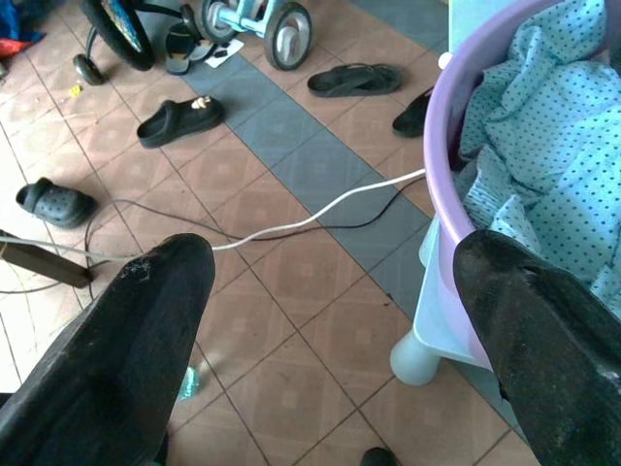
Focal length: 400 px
Input: Checking: how far is pixel (306, 349) from pixel (71, 197)?
[A] 24.5 centimetres
[B] 50.5 centimetres
[C] 72.5 centimetres
[D] 35.1 centimetres
Output: [C]
Input: How far does pixel (306, 349) lie from the point of view of this shot?
[A] 56.5 centimetres
[B] 81.3 centimetres
Output: [B]
Input: Which is closest to the camera between pixel (596, 308) and pixel (71, 197)?
[A] pixel (71, 197)
[B] pixel (596, 308)
Output: [B]
Input: what is distance of pixel (288, 286) to the camera
[A] 87.6 centimetres
[B] 53.5 centimetres
[C] 143.3 centimetres
[D] 234.5 centimetres
Output: [A]
